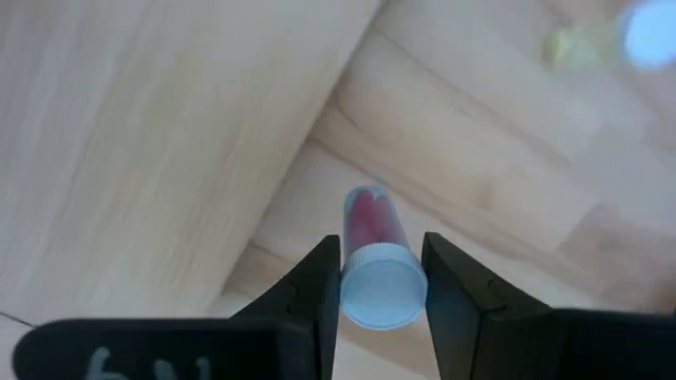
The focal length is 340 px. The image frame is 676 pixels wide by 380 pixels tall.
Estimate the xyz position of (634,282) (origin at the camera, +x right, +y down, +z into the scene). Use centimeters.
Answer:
(20.6, 6.4, 23.9)

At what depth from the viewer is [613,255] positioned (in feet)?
0.763

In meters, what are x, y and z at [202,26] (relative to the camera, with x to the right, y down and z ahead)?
(-0.060, -0.070, 0.145)

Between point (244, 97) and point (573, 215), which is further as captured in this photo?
point (573, 215)

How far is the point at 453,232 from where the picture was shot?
225mm

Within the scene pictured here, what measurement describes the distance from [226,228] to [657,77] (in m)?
0.259

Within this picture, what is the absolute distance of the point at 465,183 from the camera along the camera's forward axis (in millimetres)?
215

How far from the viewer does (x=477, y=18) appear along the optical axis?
18.7 cm

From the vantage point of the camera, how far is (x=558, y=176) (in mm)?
215

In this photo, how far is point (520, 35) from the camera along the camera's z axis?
19.1 centimetres

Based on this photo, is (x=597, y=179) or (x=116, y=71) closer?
(x=116, y=71)

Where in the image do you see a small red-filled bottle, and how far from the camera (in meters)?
(372, 248), 0.095 meters

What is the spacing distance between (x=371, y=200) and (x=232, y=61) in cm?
8.5

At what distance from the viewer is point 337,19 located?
146 millimetres

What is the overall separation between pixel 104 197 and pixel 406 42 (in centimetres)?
17.6

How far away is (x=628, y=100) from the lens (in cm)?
20.3

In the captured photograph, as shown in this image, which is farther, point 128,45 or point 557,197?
point 557,197

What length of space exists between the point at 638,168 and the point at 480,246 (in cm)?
11.0
